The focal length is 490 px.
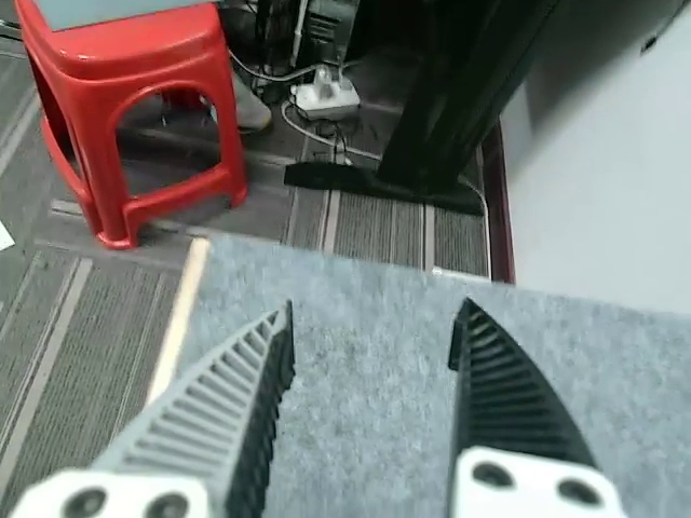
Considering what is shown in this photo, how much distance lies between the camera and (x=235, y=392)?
0.312ft

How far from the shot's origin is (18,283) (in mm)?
828

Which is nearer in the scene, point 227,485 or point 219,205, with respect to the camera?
point 227,485

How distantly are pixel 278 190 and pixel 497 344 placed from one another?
0.896 m

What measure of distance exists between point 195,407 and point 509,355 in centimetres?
6.4

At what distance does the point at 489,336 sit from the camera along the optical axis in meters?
0.111

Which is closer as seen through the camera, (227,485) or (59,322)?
(227,485)

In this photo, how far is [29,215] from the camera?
2.835 ft

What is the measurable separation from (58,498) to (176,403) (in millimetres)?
25

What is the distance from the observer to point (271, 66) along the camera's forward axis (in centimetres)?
109.8

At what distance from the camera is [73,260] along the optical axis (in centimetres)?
85.4

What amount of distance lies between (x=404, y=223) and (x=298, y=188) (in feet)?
0.755

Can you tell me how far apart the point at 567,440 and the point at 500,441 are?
0.038 ft

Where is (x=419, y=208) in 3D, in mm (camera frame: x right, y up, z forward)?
(176, 94, 1033)

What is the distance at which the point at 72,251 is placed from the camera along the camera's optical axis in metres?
0.857

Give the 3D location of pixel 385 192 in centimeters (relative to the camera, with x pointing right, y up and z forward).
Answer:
(10.5, 12.6, 102.2)

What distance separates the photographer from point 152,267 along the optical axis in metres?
0.870

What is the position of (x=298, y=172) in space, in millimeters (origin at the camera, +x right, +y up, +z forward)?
(-76, 165, 997)

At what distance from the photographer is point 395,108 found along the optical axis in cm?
114.7

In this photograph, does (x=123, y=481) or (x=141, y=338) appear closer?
(x=123, y=481)

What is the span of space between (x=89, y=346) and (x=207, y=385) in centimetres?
82.1
